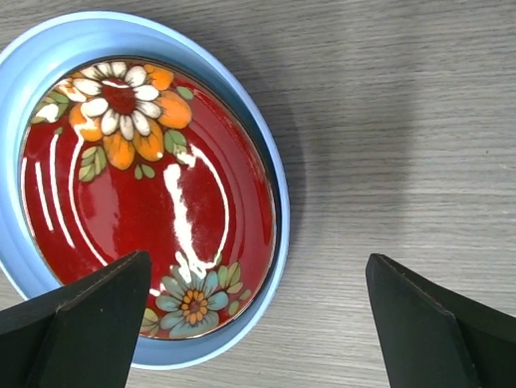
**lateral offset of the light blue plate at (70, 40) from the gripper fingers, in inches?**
3.8 to the left

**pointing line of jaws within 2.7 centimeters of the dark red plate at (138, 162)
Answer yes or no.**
no

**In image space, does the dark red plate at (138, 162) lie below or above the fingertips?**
above

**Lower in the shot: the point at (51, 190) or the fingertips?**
the fingertips

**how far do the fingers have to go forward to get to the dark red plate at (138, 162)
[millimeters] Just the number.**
75

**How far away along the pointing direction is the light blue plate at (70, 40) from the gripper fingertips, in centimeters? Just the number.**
11.0

